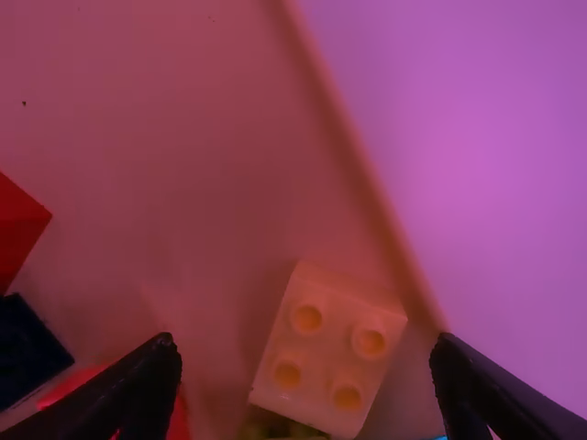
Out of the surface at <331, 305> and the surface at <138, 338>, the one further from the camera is the surface at <138, 338>.
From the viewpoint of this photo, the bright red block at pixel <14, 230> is 0.109 metres away.
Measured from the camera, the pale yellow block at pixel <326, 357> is 0.093 metres away.
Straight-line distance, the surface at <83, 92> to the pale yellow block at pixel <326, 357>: 0.109 metres.
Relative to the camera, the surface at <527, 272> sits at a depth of 0.105 metres.
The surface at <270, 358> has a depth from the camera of 0.095 metres.
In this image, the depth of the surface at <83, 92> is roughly 0.112 metres.
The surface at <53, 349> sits 0.120 metres from the camera.
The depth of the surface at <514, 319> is 0.108 metres.
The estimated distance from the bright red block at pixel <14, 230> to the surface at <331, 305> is 0.099 metres.
